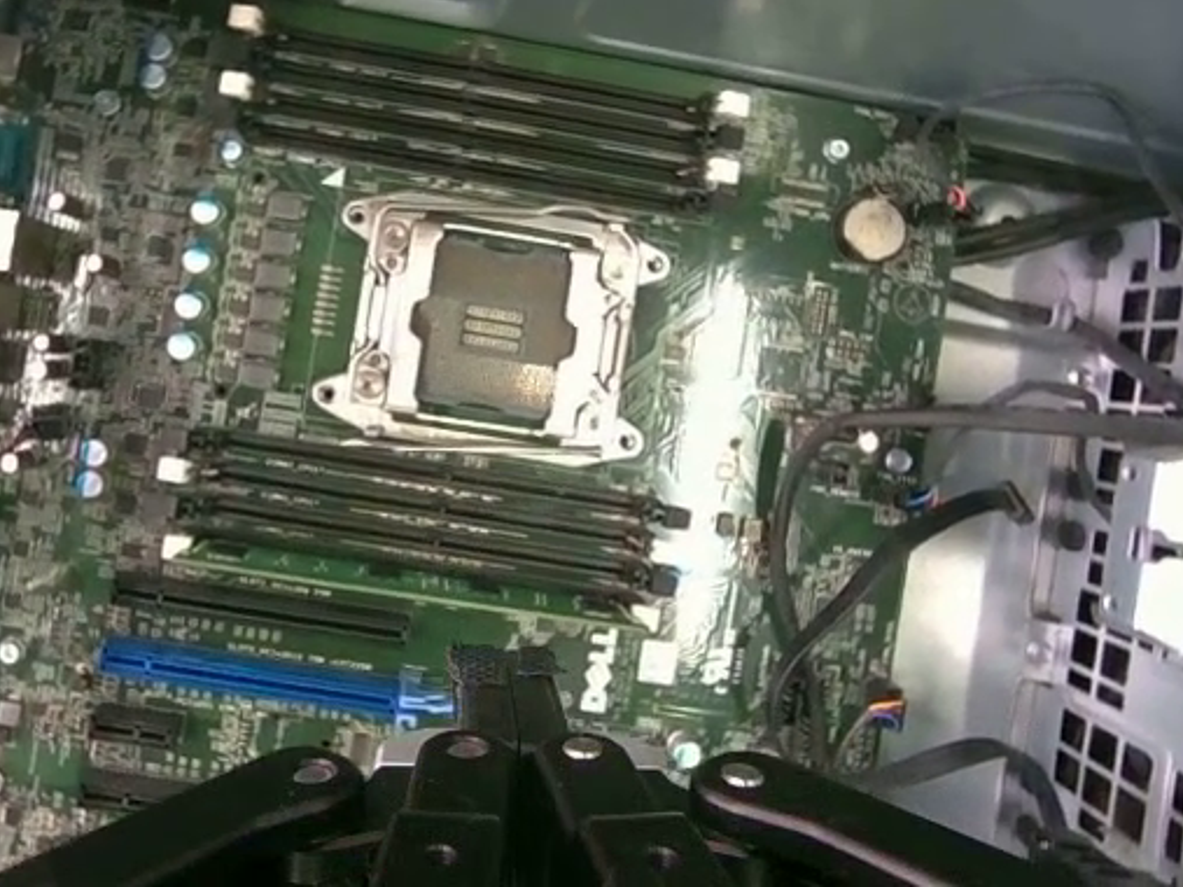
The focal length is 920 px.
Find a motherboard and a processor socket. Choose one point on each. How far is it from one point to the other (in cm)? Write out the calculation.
Motherboard: at (393, 344), depth ≈ 27.9 cm
Processor socket: at (495, 309), depth ≈ 28.5 cm
Offset across the image ≈ 3.3 cm
Depth offset = 28.5 - 27.9 = 0.6 cm
Total distance = √(offset across the image² + depth offset²) = √(3.3² + 0.6²) = 3.4 cm
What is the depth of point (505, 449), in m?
0.284
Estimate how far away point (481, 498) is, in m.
0.284
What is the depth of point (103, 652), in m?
0.272
